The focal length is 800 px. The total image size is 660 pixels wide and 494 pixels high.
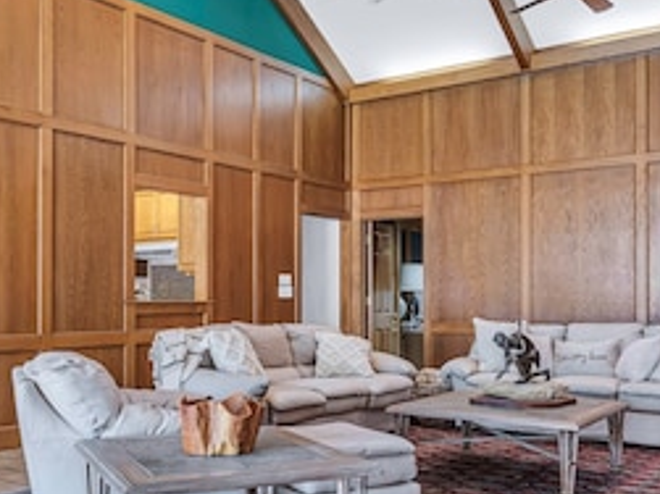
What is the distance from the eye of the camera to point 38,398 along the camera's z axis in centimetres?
311

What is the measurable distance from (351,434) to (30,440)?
60.1 inches

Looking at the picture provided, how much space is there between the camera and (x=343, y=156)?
9.73 m

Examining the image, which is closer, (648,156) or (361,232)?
(648,156)

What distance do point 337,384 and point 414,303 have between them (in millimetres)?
5192

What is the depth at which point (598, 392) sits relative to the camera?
249 inches

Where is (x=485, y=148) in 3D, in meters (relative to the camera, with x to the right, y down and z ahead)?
(1.64, -1.03, 8.96)

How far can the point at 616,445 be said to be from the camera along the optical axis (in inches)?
204

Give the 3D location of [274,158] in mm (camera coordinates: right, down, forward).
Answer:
(-606, -901, 8457)

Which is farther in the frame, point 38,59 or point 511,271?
point 511,271

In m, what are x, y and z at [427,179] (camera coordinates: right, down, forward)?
(1.06, -0.72, 9.25)

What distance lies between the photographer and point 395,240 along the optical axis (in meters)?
10.6

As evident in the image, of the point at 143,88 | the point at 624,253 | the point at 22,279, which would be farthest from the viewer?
the point at 624,253

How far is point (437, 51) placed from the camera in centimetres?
911

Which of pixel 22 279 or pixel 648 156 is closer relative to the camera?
pixel 22 279

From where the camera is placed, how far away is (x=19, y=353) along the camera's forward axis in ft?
18.5

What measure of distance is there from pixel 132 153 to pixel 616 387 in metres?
4.32

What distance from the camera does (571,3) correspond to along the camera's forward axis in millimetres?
8099

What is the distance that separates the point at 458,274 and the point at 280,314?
207 centimetres

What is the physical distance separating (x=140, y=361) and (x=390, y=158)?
4196mm

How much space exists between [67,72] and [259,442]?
4.35 metres

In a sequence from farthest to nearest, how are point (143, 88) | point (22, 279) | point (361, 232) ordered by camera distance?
point (361, 232) > point (143, 88) > point (22, 279)

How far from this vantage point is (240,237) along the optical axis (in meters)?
7.89
